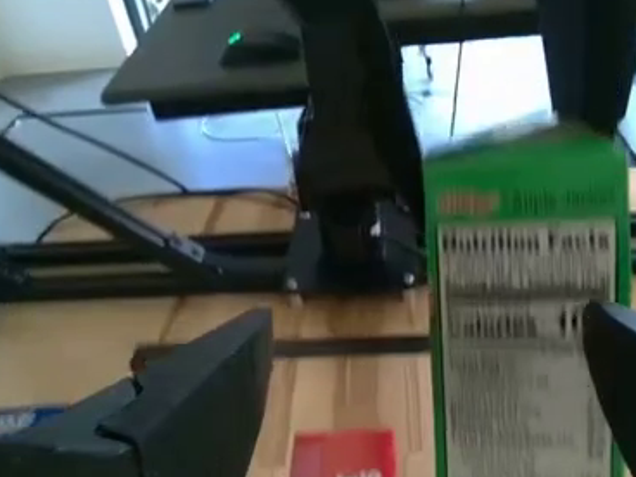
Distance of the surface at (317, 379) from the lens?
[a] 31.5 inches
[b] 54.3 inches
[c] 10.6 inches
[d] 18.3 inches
[d]
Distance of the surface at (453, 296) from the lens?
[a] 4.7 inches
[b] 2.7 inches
[a]
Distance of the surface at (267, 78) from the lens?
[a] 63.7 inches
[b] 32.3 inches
[b]
